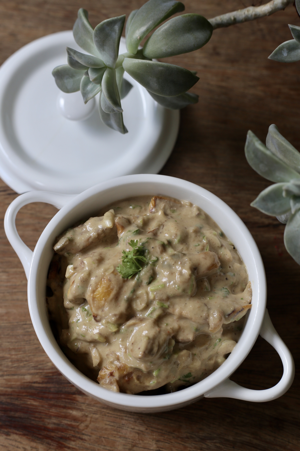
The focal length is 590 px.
* **the parsley sprig located at [131, 260] camera distance:** 342 mm
* **range to the bowl rim located at [189, 390]:** 339 mm
* **the round white dish located at [90, 208] depth (from camera):** 381 mm
